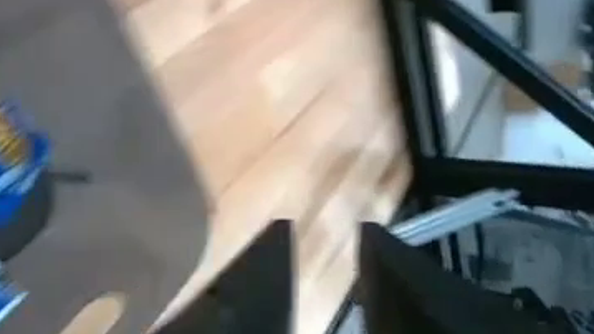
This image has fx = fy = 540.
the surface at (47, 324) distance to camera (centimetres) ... 18.6
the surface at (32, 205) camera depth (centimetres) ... 21.6
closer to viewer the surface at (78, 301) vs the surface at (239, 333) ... surface at (239, 333)
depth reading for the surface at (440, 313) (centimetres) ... 6.9
